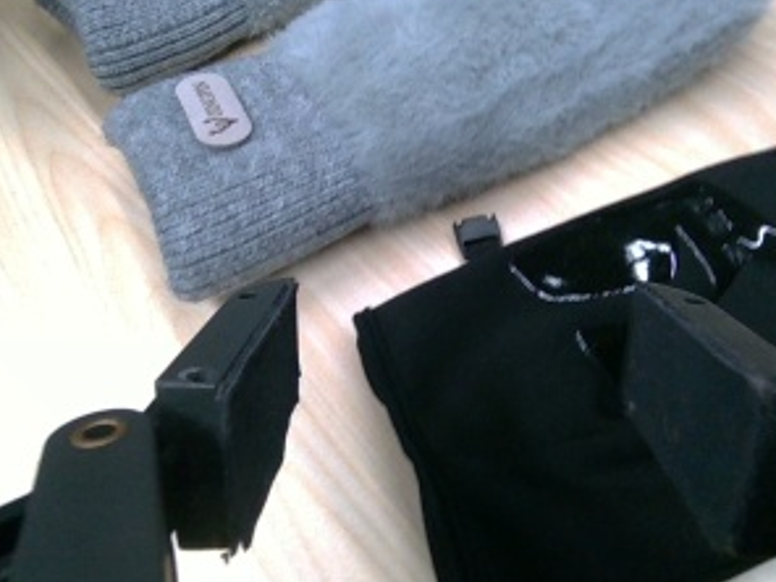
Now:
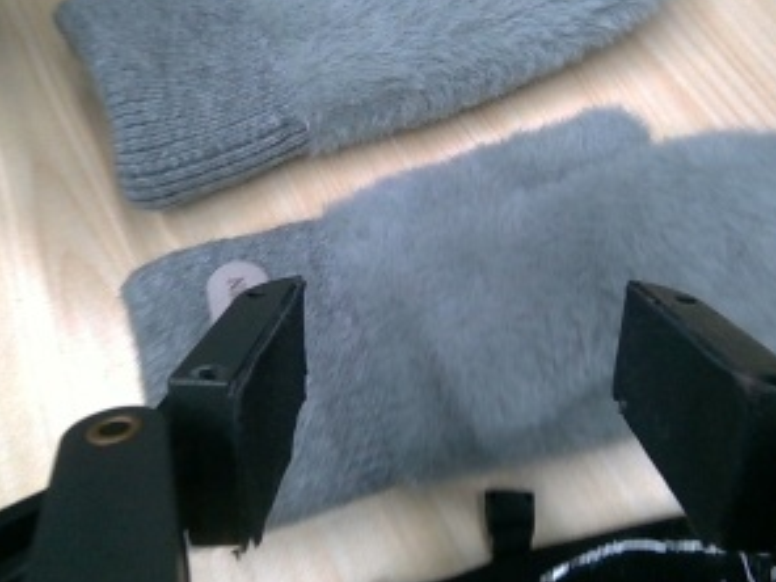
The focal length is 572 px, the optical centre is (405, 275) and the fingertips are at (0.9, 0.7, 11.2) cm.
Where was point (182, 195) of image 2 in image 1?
[146, 70]
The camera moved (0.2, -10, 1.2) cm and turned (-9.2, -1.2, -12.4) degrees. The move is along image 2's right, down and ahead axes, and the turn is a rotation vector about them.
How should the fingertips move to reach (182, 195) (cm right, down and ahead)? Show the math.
Same point in image 1: (146, 70)
Lens distortion: small
With the camera's turn undone = (146, 70) rotated by (9.2, 1.2, 12.4) degrees = (203, -93)
Shift in y = -93 - 195 = -288 px
Pixels from centre = -93 - 275 = -368 px
Depth = (focal length * move down - pixels from centre * move ahead) / shift = (572 * (-10) - (-368) * 1.2) / (-288) = (-5720 - (-441.6)) / (-288) = -5278.4 / (-288) = 18.3 cm
Right of the camera = (x - centre x) * depth / focal length = (182 - 405) * 18.3 / 572 = -7.1 cm
Down from the camera = (y - centre y) * depth / focal length = (195 - 275) * 18.3 / 572 = -2.6 cm
Offset = (right, down, depth) - fingertips = (-7.1, -2.6, 18.3) - (0.9, 0.7, 11.2) = (-8.0, -3.3, 7.1) cm
Between the fingers? no
